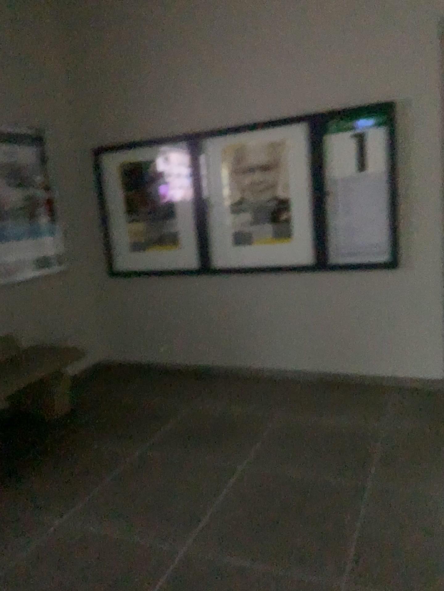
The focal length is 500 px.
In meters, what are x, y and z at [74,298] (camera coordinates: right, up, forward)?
(-1.32, -0.08, 4.49)

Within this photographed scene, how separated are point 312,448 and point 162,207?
230 centimetres

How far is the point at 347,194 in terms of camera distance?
3.58m

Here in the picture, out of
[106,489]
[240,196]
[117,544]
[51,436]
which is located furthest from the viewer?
[240,196]

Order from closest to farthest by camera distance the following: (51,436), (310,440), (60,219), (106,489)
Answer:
(106,489)
(310,440)
(51,436)
(60,219)

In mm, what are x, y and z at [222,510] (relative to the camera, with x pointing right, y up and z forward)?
(5, -1050, 2367)

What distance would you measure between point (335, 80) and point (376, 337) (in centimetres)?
185

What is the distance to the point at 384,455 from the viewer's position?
9.01 ft

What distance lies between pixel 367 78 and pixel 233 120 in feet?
3.28

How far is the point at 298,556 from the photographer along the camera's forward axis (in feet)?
6.68

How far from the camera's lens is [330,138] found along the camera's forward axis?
140 inches

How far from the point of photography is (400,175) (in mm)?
3416

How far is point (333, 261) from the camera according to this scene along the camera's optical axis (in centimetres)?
373

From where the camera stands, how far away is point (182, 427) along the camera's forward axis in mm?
3293

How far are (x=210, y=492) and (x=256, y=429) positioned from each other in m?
0.72

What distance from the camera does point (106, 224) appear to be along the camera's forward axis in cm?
443

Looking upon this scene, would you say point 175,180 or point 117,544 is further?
point 175,180

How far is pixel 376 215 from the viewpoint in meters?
3.53

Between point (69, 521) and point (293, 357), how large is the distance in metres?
2.13

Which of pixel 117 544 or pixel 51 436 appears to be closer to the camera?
pixel 117 544

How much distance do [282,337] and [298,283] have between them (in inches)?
17.9

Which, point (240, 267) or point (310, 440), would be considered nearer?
point (310, 440)

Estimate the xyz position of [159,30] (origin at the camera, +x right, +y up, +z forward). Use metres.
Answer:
(-0.49, 2.06, 3.96)
